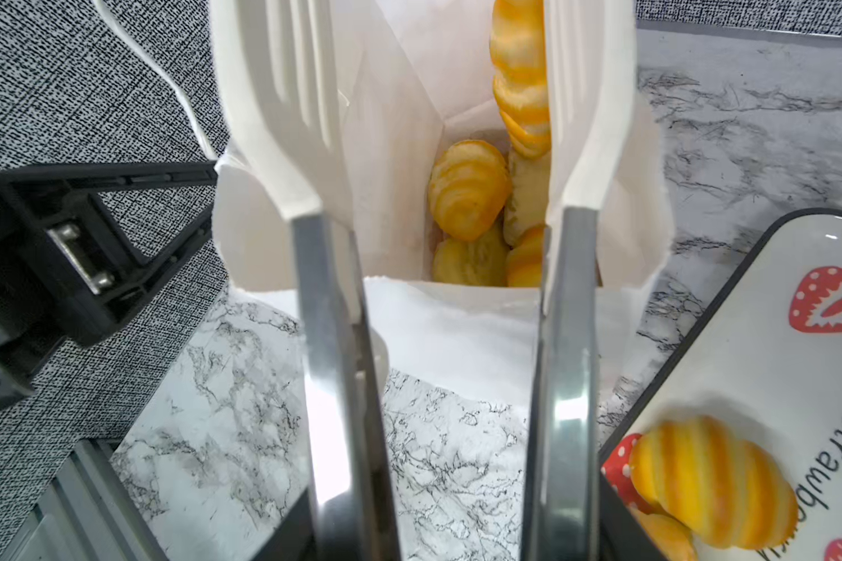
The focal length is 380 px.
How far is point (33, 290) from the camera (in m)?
0.137
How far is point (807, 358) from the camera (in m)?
0.274
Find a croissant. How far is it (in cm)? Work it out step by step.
Position in the image: (705, 475)
Edge pixels: (688, 526), (747, 441)
Size in pixels = √((747 − 688)² + (526 − 441)²) = 103 px
Physical size ≈ 6.2 cm
Depth = focal length × physical size ÷ size in pixels = 380 × 6.2 ÷ 103 = 22.9 cm
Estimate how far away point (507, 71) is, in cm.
24.2
